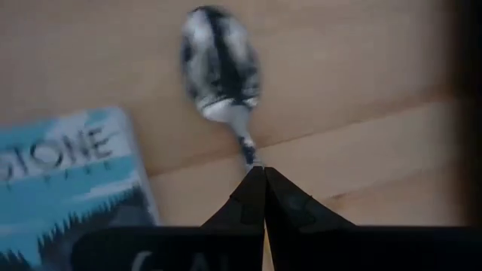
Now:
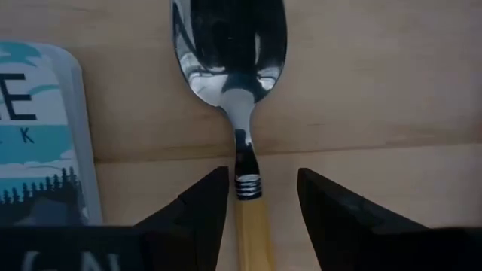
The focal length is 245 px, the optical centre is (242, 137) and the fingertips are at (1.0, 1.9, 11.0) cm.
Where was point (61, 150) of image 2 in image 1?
[129, 171]
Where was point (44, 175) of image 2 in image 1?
[120, 190]
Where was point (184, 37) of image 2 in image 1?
[192, 83]
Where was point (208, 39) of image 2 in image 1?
[209, 80]
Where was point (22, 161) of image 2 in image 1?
[106, 183]
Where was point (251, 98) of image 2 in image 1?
[245, 110]
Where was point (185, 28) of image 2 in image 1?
[192, 77]
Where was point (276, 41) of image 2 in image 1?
[251, 70]
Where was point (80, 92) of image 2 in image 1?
[133, 131]
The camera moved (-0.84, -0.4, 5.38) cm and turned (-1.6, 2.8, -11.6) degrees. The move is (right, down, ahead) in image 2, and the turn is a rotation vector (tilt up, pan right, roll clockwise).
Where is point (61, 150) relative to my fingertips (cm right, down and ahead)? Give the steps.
In image 1: (129, 171)
Lens distortion: small
Without the rotation = (129, 171) rotated by (1.6, -2.8, 11.6) degrees = (110, 140)
Parallax in x = 110 - 61 = 49 px
Pixels from centre = 110 - 242 = -132 px
Depth = (focal length * move right - pixels from centre * move ahead) / parallax = (245 * (-0.84) - (-132) * 5.38) / 49 = (-205.8 - (-710.16)) / 49 = 504.36 / 49 = 10.3 cm
Right of the camera = (x - centre x) * depth / focal length = (61 - 242) * 10.3 / 245 = -7.6 cm
Down from the camera = (y - centre y) * depth / focal length = (150 - 137) * 10.3 / 245 = 0.5 cm
Offset = (right, down, depth) - fingertips = (-7.6, 0.5, 10.3) - (1.0, 1.9, 11.0) = (-8.6, -1.4, -0.7) cm
Between the fingers? no
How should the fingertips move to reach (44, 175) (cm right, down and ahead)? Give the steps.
In image 1: (120, 190)
Lens distortion: small
Without the rotation = (120, 190) rotated by (1.6, -2.8, 11.6) degrees = (98, 157)
Parallax in x = 98 - 44 = 54 px
Pixels from centre = 98 - 242 = -144 px
Depth = (focal length * move right - pixels from centre * move ahead) / parallax = (245 * (-0.84) - (-144) * 5.38) / 54 = (-205.8 - (-774.72)) / 54 = 568.92 / 54 = 10.5 cm
Right of the camera ≈ -8.7 cm
Down from the camera ≈ 1.6 cm
Offset = (right, down, depth) - fingertips = (-8.7, 1.6, 10.5) - (1.0, 1.9, 11.0) = (-9.7, -0.3, -0.5) cm
Between the fingers? no
